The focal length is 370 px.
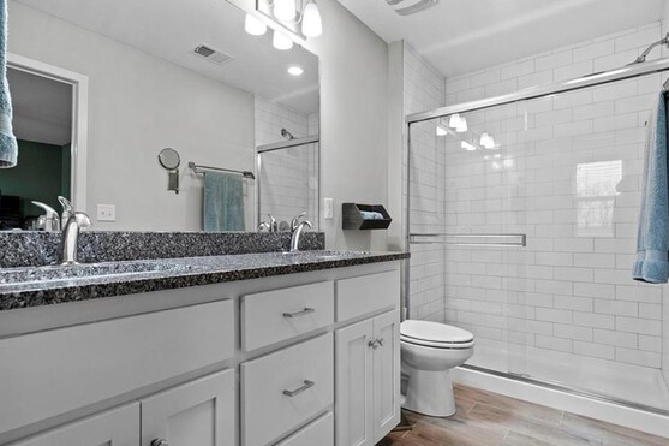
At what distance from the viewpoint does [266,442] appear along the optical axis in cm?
107

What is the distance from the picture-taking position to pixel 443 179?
3084 millimetres

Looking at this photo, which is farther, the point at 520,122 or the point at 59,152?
the point at 520,122

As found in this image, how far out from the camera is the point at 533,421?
6.42 feet

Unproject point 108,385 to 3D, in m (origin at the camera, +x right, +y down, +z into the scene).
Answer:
(-0.44, 0.32, 0.74)

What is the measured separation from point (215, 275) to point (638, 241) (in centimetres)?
156

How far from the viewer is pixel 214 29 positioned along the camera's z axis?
1.64 meters

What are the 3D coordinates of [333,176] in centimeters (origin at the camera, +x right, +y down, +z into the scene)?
(-1, -28, 221)

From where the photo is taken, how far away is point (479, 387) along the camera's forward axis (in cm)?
238

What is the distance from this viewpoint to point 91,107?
1.26 meters

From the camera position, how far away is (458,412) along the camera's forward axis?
2.06m

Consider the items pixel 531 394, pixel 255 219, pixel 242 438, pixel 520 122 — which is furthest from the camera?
pixel 520 122

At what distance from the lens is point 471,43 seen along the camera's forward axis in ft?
9.05

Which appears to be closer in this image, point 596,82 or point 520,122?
point 596,82

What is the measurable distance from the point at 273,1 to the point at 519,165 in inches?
78.6

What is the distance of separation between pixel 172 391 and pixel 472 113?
2721 millimetres

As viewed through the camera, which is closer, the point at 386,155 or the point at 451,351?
the point at 451,351

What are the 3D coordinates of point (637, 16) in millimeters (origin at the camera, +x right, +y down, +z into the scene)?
(1950, -1330, 2384)

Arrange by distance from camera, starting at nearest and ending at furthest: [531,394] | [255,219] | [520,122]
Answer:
[255,219]
[531,394]
[520,122]

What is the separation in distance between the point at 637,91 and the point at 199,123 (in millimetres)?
2744

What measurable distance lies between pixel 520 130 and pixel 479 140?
0.29m

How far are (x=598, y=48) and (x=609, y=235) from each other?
134 centimetres

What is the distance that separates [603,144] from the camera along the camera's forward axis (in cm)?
252
